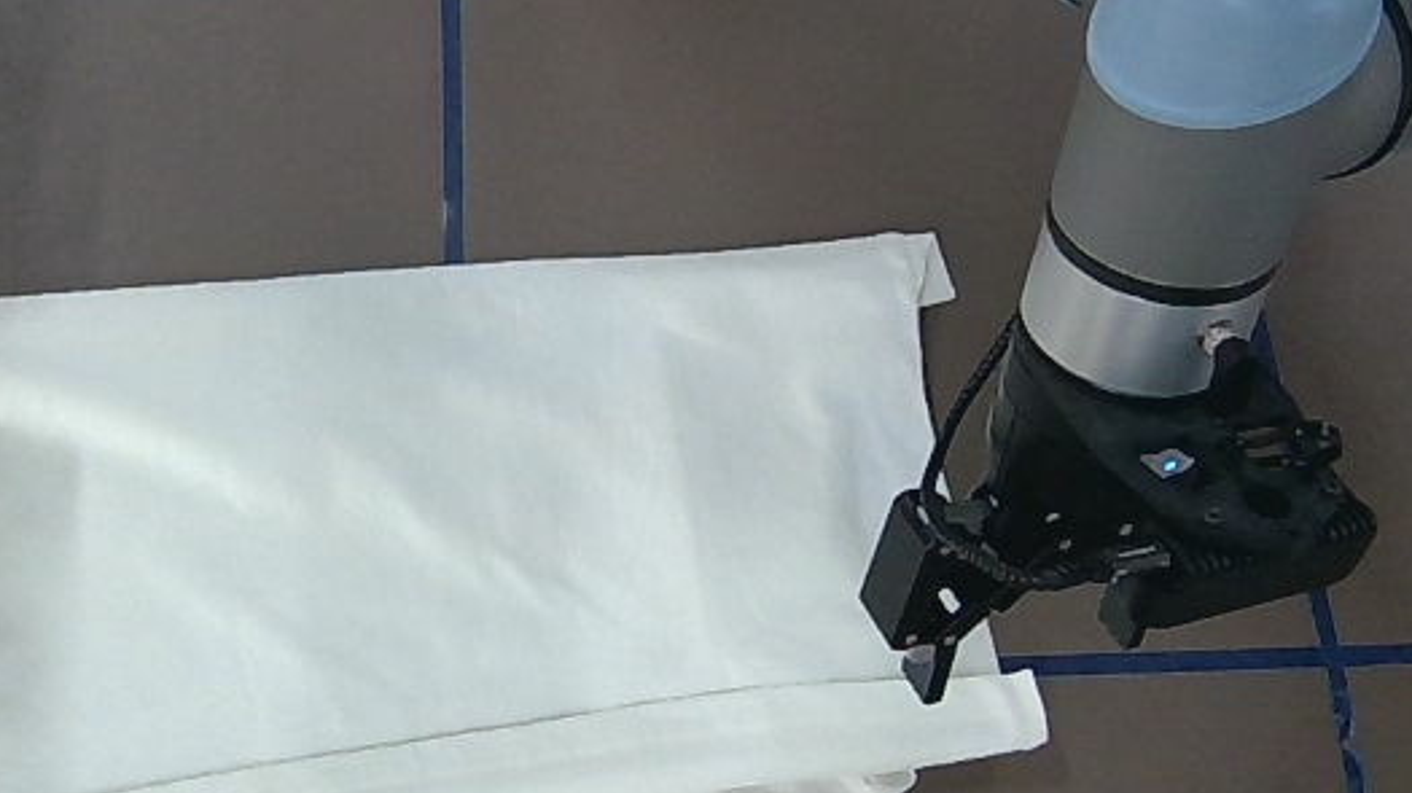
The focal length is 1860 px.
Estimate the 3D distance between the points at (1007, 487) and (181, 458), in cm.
38.9
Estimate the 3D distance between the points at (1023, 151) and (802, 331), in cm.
17.8
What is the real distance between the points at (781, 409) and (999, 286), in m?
0.14
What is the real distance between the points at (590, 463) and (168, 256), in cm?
23.7
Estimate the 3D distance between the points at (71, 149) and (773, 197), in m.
0.36
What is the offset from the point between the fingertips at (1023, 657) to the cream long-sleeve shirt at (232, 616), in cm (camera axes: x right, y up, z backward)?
-33.5, 0.9, -7.8
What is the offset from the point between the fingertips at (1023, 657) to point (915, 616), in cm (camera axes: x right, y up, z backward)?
-5.5, 2.3, 6.7
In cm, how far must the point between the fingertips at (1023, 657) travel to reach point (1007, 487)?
11.9
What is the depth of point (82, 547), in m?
0.84
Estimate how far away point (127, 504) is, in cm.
84.9
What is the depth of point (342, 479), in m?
0.86
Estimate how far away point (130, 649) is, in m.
0.82
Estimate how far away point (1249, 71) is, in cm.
52.1
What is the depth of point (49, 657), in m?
0.82
